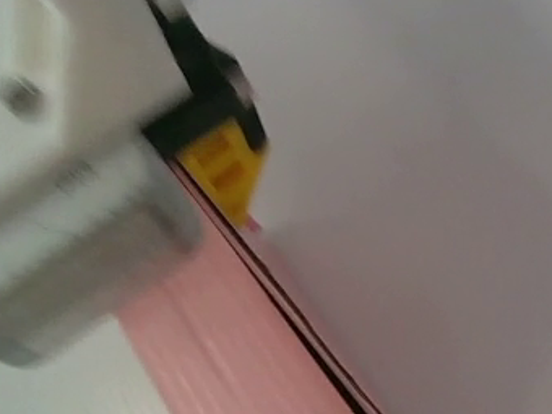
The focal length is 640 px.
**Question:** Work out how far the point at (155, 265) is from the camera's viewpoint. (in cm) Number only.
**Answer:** 9.1

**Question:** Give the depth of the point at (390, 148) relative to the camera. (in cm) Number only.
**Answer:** 29.0

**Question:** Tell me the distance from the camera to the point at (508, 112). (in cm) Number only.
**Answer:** 27.5

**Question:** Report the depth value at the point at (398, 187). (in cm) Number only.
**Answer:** 28.0

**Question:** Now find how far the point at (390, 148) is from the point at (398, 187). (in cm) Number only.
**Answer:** 2.1

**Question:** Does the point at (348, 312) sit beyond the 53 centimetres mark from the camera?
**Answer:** No

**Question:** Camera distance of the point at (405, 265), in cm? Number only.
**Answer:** 26.2

